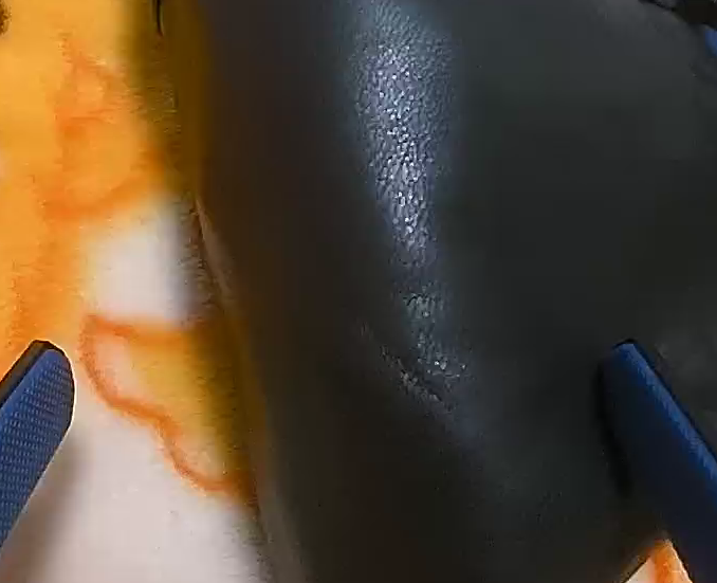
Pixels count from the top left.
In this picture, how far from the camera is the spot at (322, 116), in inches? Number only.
4.1

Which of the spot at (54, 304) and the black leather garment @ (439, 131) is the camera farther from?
spot at (54, 304)

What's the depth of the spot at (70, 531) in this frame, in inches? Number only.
5.1

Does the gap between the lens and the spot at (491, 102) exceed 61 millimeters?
yes

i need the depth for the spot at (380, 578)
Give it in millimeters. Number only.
101

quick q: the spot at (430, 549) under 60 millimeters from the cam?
no

